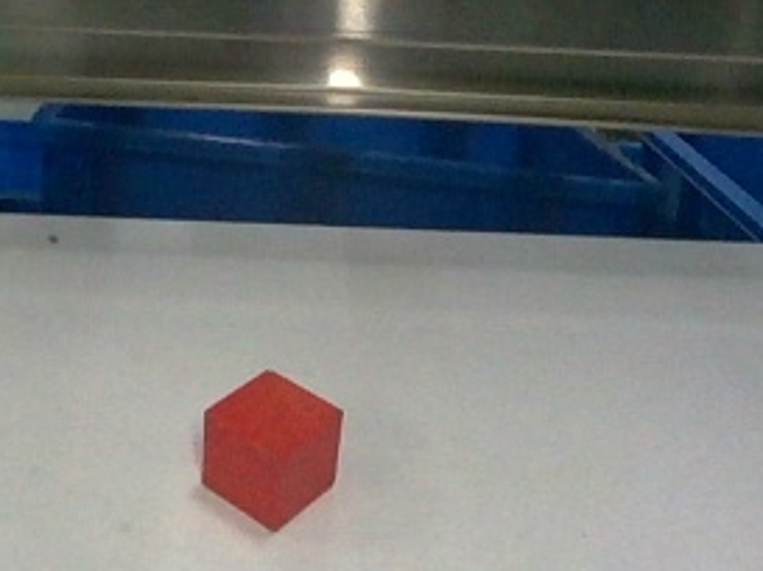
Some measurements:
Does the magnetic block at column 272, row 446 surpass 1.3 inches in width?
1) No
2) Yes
2)
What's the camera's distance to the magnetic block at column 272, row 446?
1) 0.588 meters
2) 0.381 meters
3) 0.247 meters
2)
